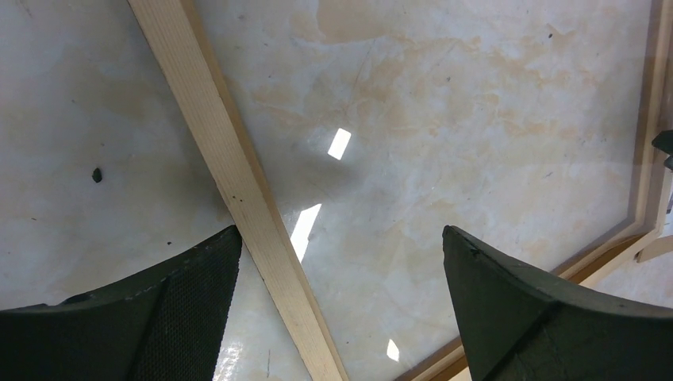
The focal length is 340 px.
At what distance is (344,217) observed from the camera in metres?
0.183

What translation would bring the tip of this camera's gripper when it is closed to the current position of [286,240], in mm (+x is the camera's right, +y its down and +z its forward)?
(-28, 6, 23)

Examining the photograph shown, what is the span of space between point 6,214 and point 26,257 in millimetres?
18

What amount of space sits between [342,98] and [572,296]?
4.76 inches

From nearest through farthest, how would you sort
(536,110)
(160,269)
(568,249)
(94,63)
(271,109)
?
(160,269) → (94,63) → (271,109) → (536,110) → (568,249)

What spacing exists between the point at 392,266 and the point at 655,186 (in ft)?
0.867

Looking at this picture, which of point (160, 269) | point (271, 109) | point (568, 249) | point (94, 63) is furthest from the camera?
point (568, 249)

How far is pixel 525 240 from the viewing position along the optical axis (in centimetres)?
25.9

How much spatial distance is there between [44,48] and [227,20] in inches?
2.38

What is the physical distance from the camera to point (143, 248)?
144 millimetres

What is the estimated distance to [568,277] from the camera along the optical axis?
29.0cm

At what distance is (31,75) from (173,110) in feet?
0.142

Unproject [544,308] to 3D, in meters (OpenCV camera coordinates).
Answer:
(0.045, 0.026, 0.075)

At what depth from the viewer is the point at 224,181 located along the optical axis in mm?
137

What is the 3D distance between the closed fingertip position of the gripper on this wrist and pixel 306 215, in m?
0.030

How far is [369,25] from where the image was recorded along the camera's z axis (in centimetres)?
15.7

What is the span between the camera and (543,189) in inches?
9.84

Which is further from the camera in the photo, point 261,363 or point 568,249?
point 568,249

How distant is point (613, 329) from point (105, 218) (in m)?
0.160

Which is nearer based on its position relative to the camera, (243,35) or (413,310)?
(243,35)

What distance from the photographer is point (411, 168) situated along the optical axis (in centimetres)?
19.2

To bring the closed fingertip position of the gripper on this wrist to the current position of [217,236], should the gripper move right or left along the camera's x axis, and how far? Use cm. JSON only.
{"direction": "left", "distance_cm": 4.6}

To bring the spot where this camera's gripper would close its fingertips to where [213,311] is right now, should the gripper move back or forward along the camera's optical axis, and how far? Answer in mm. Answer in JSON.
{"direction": "back", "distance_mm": 35}

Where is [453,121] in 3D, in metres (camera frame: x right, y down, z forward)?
(0.063, -0.039, 0.195)

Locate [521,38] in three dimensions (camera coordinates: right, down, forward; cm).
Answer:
(10.4, -8.9, 19.8)

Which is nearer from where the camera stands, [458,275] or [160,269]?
[160,269]

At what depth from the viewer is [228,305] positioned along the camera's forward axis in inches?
5.15
